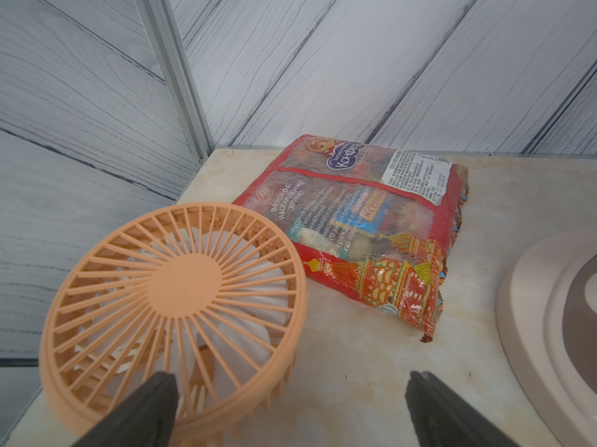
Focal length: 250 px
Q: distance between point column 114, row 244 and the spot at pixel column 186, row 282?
about 5.5 cm

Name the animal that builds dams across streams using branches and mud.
The beaver

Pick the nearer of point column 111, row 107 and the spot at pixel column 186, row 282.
the spot at pixel column 186, row 282

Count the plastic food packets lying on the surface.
One packet

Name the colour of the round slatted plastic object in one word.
Orange

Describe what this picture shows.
A round slatted plastic object and a shiny printed packet sit on a pale surface in front of wood-grain panels, with part of a rounded pale object at the right and dark gripper tips at the bottom.

